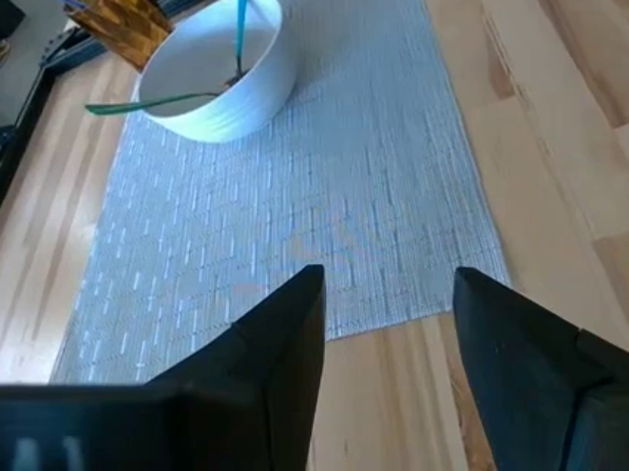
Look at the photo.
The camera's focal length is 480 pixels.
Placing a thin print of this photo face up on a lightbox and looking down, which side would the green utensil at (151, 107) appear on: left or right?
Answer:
left
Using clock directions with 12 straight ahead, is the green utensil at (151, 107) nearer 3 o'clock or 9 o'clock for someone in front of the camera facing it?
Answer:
3 o'clock
